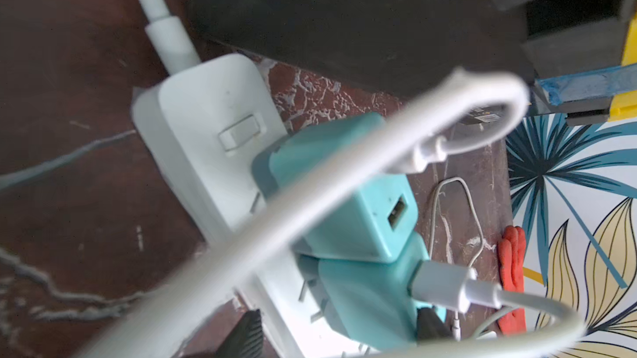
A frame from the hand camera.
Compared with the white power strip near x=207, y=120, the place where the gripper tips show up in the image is lower.
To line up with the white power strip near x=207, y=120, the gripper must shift left.
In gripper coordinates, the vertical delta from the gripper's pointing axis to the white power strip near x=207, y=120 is 53 mm up.
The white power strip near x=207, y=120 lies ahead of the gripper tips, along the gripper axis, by 30 mm.
